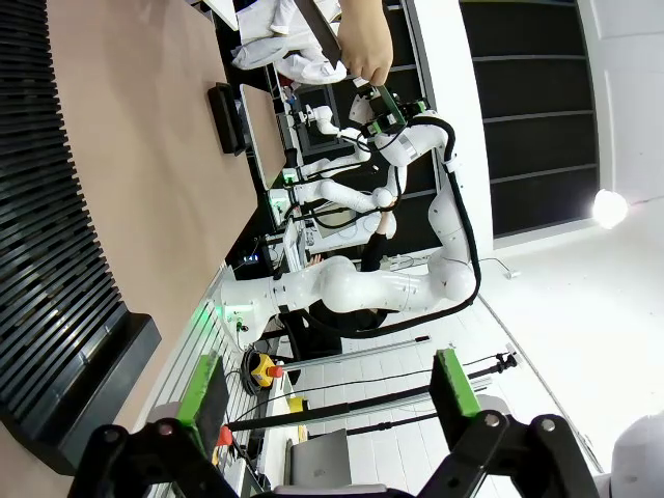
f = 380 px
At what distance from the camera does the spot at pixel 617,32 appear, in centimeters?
It's 342.1 cm away.

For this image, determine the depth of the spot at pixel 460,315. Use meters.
Looks like 4.267 m.

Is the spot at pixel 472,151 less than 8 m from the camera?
Yes.

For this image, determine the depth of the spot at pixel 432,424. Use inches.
131.9 in, roughly.

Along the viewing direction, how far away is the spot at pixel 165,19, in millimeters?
The depth is 569 mm.

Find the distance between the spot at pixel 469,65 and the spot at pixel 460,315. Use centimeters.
319.6 cm or so.

